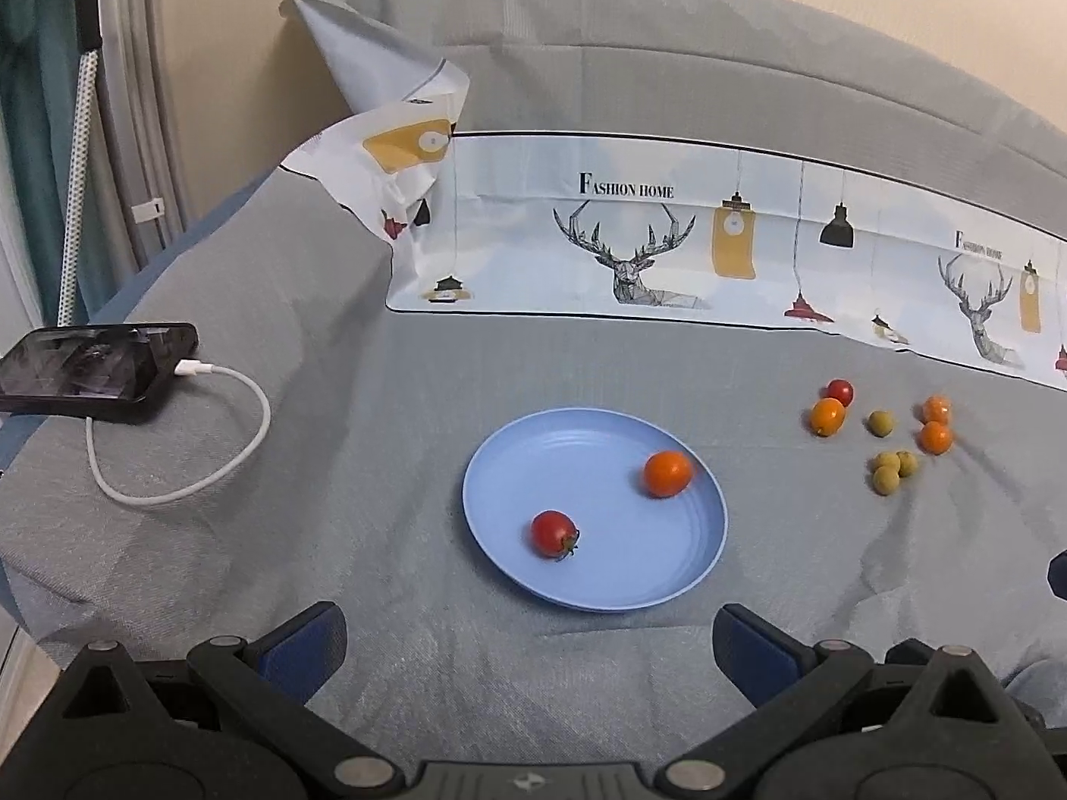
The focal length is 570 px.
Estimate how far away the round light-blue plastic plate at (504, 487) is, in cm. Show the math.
Real span ≈ 19.5 cm
Edges: (463, 480), (725, 540)
Span in the image = √((725 − 463)² + (540 − 480)²) = 269 px
Distance = focal length × real span ÷ span in the image = 570 × 19.5 ÷ 269 = 41.3 cm
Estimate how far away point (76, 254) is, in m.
0.496
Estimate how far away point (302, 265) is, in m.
0.414
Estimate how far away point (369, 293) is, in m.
0.507
